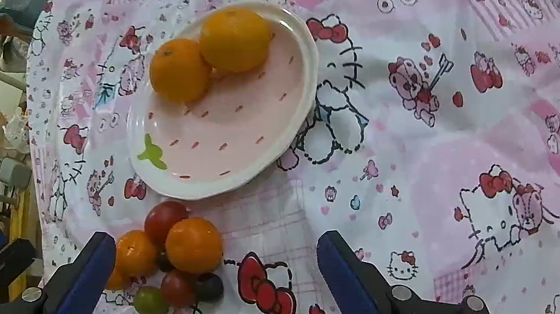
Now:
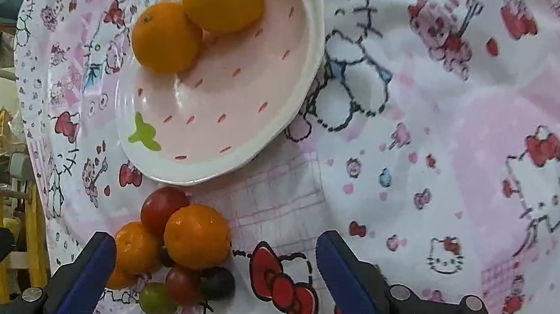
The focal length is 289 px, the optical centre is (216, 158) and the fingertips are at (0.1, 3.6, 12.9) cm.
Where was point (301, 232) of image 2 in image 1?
[285, 244]
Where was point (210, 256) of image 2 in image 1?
[206, 262]
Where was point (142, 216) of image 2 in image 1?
[146, 225]
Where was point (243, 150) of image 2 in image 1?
[240, 175]
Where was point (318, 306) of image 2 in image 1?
[296, 307]
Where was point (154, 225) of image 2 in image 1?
[157, 233]
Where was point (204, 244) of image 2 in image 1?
[202, 250]
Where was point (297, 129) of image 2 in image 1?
[287, 160]
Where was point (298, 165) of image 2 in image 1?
[285, 190]
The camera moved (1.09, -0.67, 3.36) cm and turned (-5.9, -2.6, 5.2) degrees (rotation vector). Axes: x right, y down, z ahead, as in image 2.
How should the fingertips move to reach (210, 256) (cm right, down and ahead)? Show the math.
In image 1: (206, 262)
Lens distortion: small
Without the rotation = (206, 262) rotated by (5.9, 2.6, -5.2) degrees = (227, 229)
Disparity in y = 229 - 256 = -27 px
Pixels from centre = 229 - 158 = 71 px
Depth = (focal length * move down - pixels from centre * move ahead) / disparity = (289 * (-0.67) - 71 * 3.36) / (-27) = (-193.63 - 238.56) / (-27) = -432.19 / (-27) = 16.0 cm
Right of the camera ~ -0.3 cm
Down from the camera ~ 5.7 cm
Offset = (right, down, depth) - fingertips = (-0.3, 5.7, 16.0) - (0.1, 3.6, 12.9) = (-0.4, 2.1, 3.1) cm
If I closed now, would that point be between the fingertips? no
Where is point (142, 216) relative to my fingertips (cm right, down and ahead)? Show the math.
In image 1: (146, 225)
Lens distortion: small
Without the rotation = (146, 225) rotated by (5.9, 2.6, -5.2) degrees = (166, 199)
Disparity in x = 166 - 142 = 24 px
Pixels from centre = 166 - 216 = -50 px
Depth = (focal length * move right - pixels from centre * move ahead) / disparity = (289 * 1.09 - (-50) * 3.36) / 24 = (315.01 - (-168)) / 24 = 483.01 / 24 = 20.1 cm
Right of the camera ~ -5.3 cm
Down from the camera ~ 4.2 cm
Offset = (right, down, depth) - fingertips = (-5.3, 4.2, 20.1) - (0.1, 3.6, 12.9) = (-5.4, 0.6, 7.2) cm
If I closed now, would that point be between the fingertips? no
